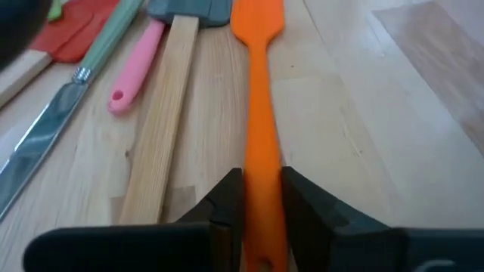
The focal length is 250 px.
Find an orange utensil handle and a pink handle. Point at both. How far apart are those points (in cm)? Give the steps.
Orange utensil handle: pixel (265, 237), depth ≈ 9.1 cm
Pink handle: pixel (128, 83), depth ≈ 12.6 cm
Difference in the image plane ≈ 9.4 cm
Depth difference = 12.6 - 9.1 = 3.5 cm
Total distance = √(difference in the image plane² + depth difference²) = √(9.4² + 3.5²) = 10.0 cm
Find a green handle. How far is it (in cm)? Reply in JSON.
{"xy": [108, 38], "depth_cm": 13.9}
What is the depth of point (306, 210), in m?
0.08
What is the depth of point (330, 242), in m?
0.06
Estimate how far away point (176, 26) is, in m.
0.15
